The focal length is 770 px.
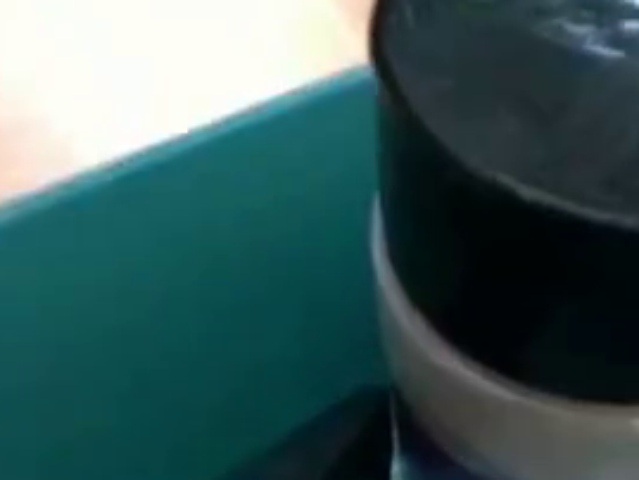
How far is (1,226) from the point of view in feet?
0.346

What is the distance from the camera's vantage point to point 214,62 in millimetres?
252

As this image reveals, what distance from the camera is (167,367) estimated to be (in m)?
0.129

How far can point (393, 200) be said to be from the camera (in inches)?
2.69

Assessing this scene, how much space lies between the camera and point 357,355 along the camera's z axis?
0.145 meters

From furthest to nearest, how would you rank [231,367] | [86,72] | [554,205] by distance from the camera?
[86,72]
[231,367]
[554,205]

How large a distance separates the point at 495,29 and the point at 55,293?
74 millimetres

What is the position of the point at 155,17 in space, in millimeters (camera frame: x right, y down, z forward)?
(-50, -71, 270)

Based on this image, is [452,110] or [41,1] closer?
[452,110]

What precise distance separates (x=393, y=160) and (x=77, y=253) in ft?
0.197

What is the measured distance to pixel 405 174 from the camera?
64mm

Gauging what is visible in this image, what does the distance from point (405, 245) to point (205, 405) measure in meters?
0.079

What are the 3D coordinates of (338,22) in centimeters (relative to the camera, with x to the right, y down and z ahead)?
(0.7, -7.0, 25.9)

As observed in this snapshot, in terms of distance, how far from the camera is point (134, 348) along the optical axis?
0.408 feet

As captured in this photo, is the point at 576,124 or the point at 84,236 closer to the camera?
the point at 576,124

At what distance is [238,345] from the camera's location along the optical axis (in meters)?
0.133

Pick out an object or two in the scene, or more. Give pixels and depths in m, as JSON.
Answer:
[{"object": "dark-lidded jar", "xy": [623, 224], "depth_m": 0.051}]
